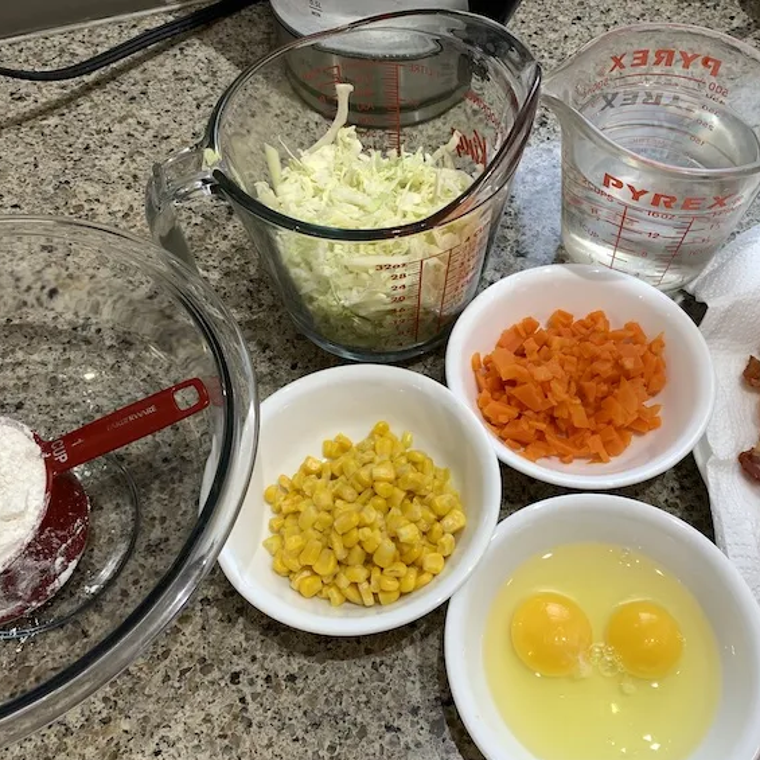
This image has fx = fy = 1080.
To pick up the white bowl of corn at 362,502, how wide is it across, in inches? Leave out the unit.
4.9
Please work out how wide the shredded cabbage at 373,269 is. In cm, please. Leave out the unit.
10.6
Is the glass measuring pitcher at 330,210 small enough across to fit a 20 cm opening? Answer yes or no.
yes
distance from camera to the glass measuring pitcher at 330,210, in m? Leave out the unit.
0.504
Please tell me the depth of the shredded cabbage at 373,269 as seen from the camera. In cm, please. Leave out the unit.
47.6
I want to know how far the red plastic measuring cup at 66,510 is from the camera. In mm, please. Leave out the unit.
450
